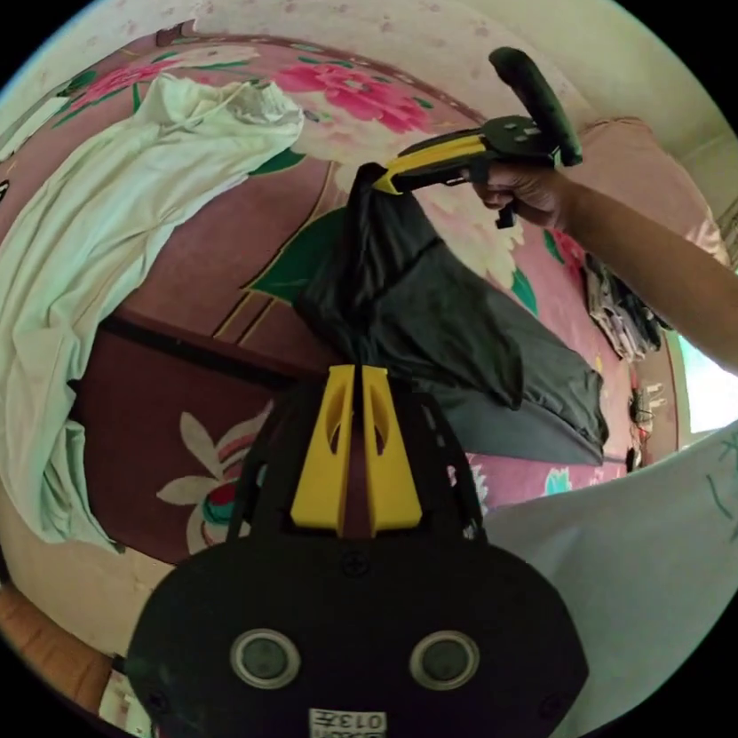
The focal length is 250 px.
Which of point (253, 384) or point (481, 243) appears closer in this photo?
point (253, 384)

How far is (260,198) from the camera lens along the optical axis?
0.242 m

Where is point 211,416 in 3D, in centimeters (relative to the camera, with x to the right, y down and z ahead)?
(-13.0, 3.9, 17.9)

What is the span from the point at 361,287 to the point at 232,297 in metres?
0.132

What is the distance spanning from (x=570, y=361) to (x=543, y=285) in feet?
0.629

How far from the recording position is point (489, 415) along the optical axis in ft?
0.951

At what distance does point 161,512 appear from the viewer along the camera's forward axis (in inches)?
5.58

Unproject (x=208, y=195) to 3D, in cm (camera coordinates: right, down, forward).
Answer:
(-18.1, -19.9, 20.6)

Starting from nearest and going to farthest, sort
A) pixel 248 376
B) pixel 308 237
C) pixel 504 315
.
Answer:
pixel 248 376 < pixel 308 237 < pixel 504 315

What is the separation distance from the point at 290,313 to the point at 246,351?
0.056 m

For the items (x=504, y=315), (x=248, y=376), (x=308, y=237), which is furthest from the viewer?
(x=504, y=315)

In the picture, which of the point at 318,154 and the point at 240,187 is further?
the point at 318,154

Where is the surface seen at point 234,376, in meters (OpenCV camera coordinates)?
(-0.114, 0.006, 0.193)

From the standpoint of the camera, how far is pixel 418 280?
0.285 metres

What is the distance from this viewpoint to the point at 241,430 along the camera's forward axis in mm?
186

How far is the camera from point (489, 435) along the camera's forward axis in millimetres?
282

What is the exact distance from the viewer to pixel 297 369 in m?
0.217

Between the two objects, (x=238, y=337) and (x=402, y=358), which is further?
(x=402, y=358)

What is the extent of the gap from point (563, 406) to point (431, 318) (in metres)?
0.338

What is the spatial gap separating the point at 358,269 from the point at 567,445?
0.477 m

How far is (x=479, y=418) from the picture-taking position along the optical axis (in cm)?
27.9

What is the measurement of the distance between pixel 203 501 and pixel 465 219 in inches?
22.59

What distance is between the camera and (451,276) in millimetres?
316
